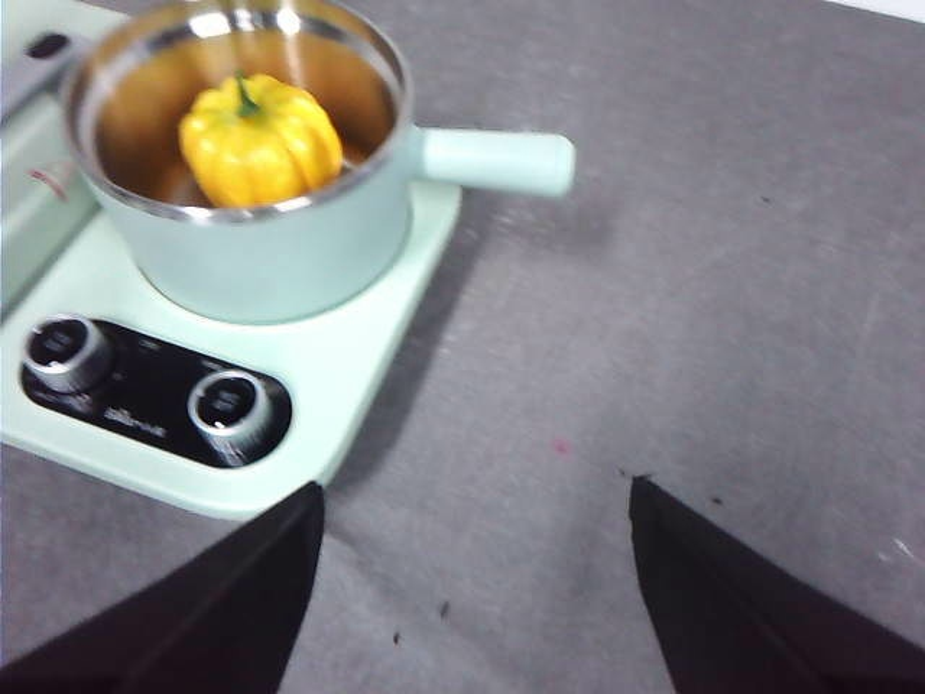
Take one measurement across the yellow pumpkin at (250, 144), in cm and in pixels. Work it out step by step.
Real span ~ 7.6 cm
Edges: (193, 173), (322, 108)
Span in pixels = sqrt((322 - 193)**2 + (173 - 108)**2) = 144 px
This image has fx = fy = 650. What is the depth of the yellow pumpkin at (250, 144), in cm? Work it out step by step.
Distance = focal length * real span / span in pixels = 650 * 7.6 / 144 = 34.3 cm
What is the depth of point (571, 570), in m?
0.339
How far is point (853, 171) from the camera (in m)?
0.506
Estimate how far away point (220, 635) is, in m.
0.084
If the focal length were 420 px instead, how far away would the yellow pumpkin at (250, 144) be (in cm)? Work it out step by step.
Distance = focal length * real span / span in pixels = 420 * 7.6 / 144 = 22.2 cm
